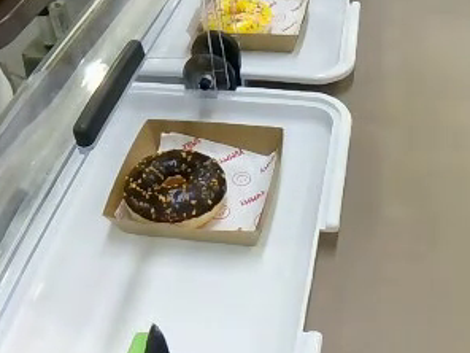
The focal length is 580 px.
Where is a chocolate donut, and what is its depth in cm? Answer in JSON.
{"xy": [177, 186], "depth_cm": 51.1}
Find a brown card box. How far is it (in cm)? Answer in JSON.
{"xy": [254, 139], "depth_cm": 56.1}
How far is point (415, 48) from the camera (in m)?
0.706
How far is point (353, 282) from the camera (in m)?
0.465
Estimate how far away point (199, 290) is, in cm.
46.0
